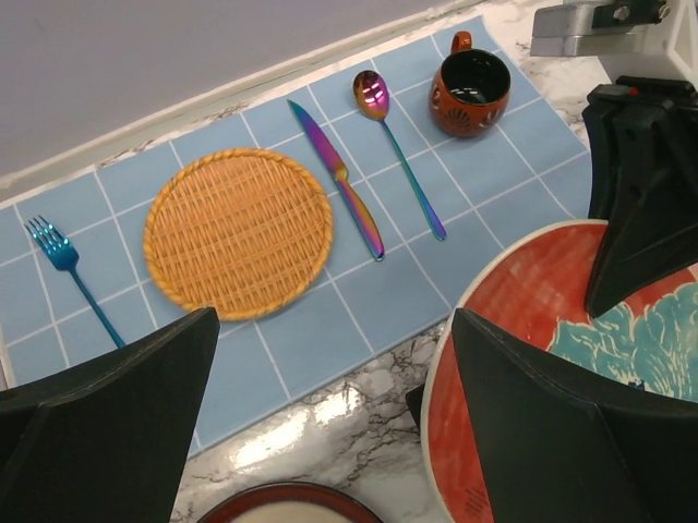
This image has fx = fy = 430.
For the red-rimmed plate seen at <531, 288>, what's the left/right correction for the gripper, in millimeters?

113 millimetres right

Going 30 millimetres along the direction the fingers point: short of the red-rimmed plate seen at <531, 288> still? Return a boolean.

true

